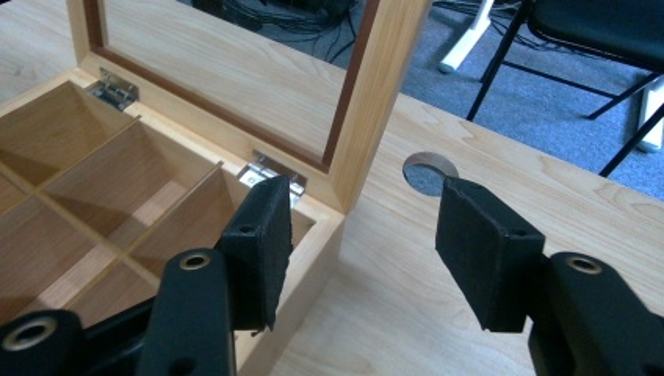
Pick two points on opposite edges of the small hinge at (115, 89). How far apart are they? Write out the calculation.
Physical size ≈ 1.8 cm
Edge pixels: (108, 102), (121, 79)
Apparent size = √((121 - 108)² + (102 - 79)²) = 26 px
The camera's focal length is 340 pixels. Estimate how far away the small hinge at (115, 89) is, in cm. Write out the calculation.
Depth = focal length · physical size / apparent size = 340 · 1.8 / 26 = 23.5 cm
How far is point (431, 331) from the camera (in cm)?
22.2
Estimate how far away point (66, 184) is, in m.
0.20
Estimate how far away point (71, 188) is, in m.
0.20
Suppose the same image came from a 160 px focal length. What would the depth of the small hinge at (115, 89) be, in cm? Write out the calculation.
Depth = focal length · physical size / apparent size = 160 · 1.8 / 26 = 11.1 cm
